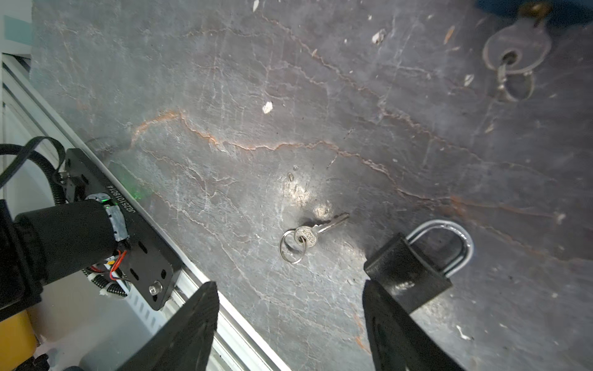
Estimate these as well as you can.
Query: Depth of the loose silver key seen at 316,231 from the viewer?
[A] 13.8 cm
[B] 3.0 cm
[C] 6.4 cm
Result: [A]
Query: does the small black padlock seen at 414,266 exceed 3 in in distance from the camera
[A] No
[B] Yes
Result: [B]
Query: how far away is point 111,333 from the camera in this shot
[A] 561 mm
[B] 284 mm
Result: [B]
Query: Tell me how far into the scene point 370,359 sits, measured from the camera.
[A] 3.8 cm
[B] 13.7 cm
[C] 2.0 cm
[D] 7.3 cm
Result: [B]
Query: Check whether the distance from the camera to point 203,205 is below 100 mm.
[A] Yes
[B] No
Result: [B]
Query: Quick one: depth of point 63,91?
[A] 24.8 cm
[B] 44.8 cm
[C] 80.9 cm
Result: [A]
